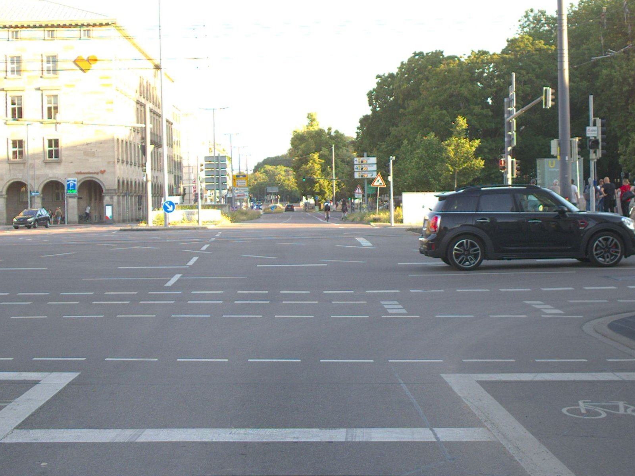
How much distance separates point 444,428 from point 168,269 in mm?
18685

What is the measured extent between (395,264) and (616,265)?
4.57 m

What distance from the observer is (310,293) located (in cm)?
2158

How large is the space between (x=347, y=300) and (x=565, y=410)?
10.3m

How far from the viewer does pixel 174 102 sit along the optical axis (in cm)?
6458

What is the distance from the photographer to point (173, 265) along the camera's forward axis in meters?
28.7

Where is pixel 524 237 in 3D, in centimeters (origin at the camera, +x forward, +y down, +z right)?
(2595, -1, 394)

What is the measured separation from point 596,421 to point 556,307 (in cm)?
953

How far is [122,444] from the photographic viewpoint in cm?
879

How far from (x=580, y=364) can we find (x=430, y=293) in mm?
8389

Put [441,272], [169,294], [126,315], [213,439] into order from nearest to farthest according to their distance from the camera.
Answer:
[213,439] < [126,315] < [169,294] < [441,272]

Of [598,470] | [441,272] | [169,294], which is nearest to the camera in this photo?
[598,470]

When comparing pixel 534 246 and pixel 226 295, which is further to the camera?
pixel 534 246

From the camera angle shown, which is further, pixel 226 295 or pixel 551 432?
pixel 226 295

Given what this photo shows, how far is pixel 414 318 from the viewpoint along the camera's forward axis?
17.8 metres

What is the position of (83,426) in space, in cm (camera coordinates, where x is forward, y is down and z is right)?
(957, 132, -165)

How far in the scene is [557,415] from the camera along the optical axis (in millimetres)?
10031

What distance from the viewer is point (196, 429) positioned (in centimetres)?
940

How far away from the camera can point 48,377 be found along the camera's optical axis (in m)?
12.0

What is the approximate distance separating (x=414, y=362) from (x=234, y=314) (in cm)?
515

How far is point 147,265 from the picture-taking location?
1134 inches

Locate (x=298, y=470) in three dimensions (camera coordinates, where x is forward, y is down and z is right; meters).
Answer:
(8.01, 1.36, -0.11)

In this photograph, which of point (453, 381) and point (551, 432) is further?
point (453, 381)
